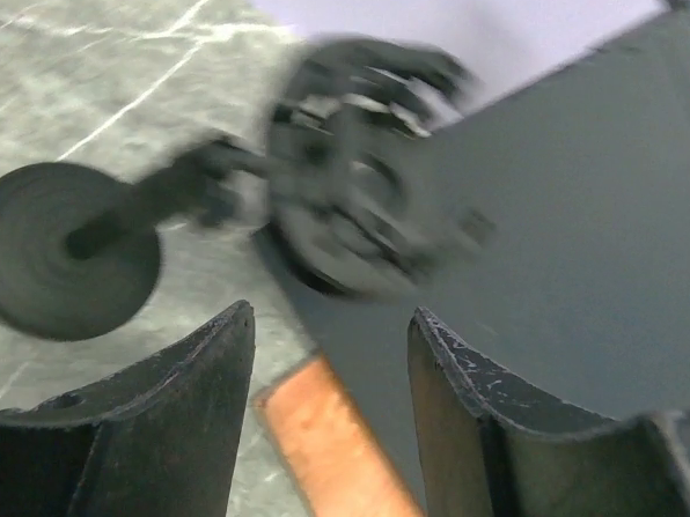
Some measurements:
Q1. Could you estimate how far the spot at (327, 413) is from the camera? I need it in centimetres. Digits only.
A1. 39.5

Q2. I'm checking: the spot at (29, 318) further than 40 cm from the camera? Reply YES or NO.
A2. NO

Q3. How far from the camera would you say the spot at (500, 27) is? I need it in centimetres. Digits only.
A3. 41.3

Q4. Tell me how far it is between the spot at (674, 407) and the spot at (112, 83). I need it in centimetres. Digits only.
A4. 43.3

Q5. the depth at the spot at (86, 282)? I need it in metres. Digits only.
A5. 0.302

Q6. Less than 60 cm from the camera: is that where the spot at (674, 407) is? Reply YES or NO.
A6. YES

